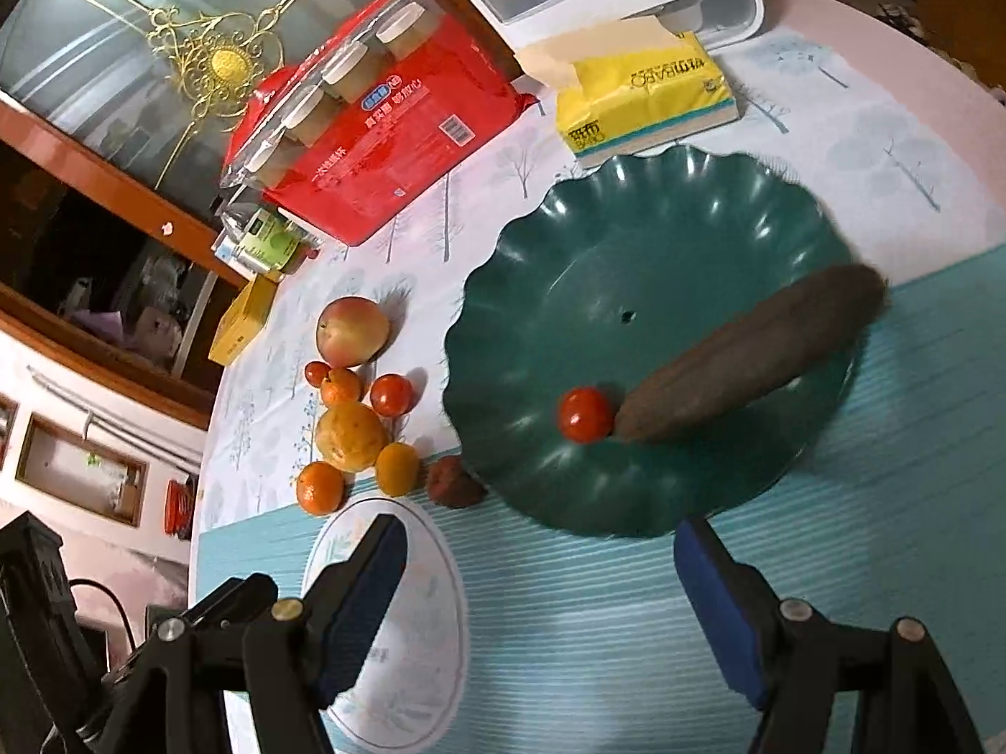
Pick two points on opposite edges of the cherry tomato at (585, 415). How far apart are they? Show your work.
Physical size ≈ 2.8 cm
Edge pixels: (585, 386), (585, 443)
Size in the image = 443 − 386 = 57 px
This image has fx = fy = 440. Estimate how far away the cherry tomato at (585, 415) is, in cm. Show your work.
Distance from the camera = focal length × physical size ÷ size in the image = 440 × 2.8 ÷ 57 = 21.6 cm
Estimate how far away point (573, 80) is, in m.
0.264
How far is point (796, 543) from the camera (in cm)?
15.9
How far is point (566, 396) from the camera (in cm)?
21.8
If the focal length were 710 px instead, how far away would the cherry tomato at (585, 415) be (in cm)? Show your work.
Distance from the camera = focal length × physical size ÷ size in the image = 710 × 2.8 ÷ 57 = 34.9 cm
